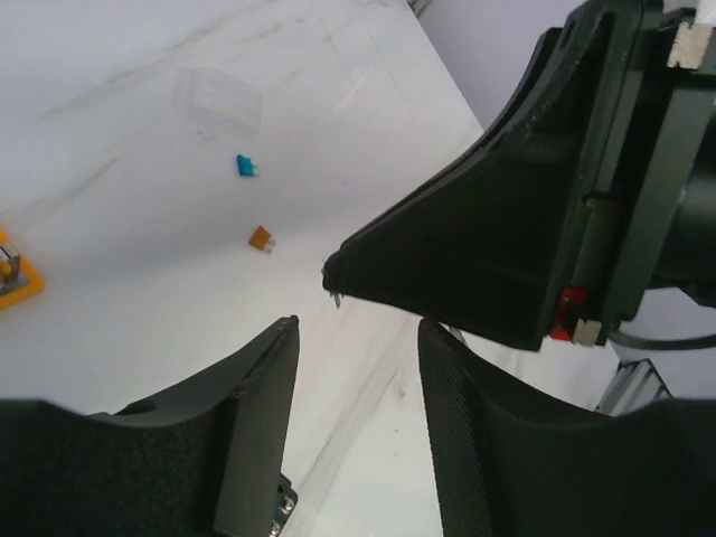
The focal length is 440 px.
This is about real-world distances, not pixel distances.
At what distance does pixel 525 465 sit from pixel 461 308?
9.7 cm

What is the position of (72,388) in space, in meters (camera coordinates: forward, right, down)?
(0.228, -0.151, 0.062)

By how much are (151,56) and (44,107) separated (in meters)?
0.104

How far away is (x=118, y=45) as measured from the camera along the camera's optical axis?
0.336m

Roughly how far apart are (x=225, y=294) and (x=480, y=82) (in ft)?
1.916

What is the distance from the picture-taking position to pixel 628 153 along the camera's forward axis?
11.8 cm

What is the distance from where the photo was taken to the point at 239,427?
82 mm

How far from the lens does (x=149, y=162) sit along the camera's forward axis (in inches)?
12.25

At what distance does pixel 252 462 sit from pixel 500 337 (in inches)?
3.54

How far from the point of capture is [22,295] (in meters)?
0.227

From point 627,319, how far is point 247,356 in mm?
110

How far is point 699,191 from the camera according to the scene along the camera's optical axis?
0.115 m

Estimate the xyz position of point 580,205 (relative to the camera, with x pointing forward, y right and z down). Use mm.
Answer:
(121, 62, -18)

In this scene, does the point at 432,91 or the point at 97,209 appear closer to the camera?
the point at 97,209

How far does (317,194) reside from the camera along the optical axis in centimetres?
40.3

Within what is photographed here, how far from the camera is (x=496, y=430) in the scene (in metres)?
0.064

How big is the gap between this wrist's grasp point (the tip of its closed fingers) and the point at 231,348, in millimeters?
163

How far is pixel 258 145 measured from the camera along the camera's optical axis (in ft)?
1.261

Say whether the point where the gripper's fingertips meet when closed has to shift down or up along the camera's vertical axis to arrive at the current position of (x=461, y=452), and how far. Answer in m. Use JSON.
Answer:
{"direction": "down", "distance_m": 0.018}

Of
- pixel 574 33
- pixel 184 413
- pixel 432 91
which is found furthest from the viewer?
pixel 432 91

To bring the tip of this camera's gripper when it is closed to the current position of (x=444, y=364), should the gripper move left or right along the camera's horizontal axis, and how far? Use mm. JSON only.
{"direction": "right", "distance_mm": 27}

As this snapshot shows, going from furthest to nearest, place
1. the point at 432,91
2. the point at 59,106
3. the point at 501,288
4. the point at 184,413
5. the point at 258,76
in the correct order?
the point at 432,91
the point at 258,76
the point at 59,106
the point at 501,288
the point at 184,413

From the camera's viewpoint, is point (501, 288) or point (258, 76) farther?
point (258, 76)

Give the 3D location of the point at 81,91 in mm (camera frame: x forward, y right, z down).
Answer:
(302, -193, -125)

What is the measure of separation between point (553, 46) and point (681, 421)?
0.479 feet

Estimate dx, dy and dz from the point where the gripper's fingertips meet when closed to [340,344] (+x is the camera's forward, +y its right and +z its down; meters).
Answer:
(0.194, -0.007, 0.040)

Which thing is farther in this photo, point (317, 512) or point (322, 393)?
point (322, 393)
